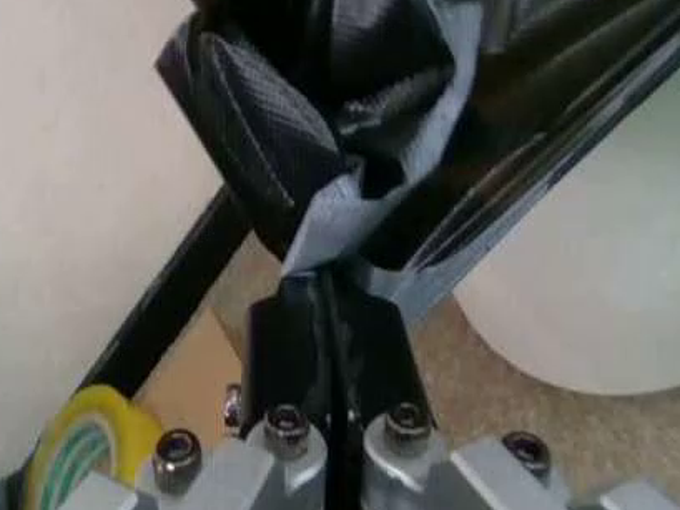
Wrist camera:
**Question:** Find the bag. Give the pixel, then the depth in centimeters. Answer "not visible" if you can't see it.
**Answer:** (368, 130), 12cm

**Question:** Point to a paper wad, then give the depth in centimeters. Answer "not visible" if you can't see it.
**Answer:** not visible

